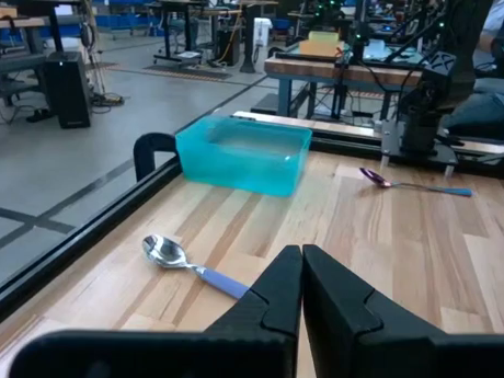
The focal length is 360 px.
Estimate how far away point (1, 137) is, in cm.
285.0
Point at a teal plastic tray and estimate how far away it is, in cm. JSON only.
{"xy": [241, 153], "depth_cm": 49.6}
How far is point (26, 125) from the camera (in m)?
3.099
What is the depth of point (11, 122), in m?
3.163
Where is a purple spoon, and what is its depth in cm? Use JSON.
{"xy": [456, 191], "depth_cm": 54.8}
